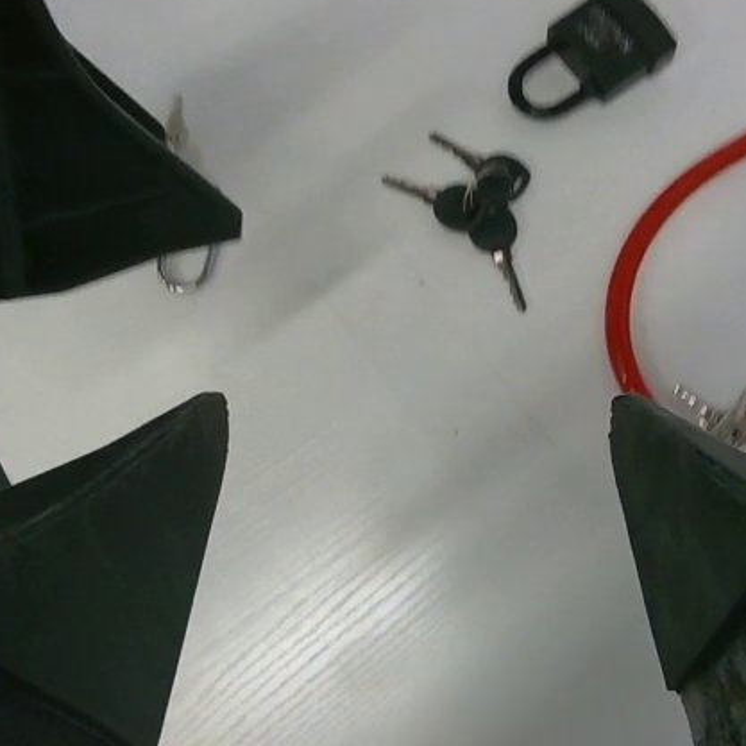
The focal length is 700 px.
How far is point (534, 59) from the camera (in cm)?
39.0
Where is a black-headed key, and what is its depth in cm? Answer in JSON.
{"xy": [496, 231], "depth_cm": 37.2}
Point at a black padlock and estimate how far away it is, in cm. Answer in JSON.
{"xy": [612, 40], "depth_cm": 37.4}
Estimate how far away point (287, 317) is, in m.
0.375
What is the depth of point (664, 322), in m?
0.360
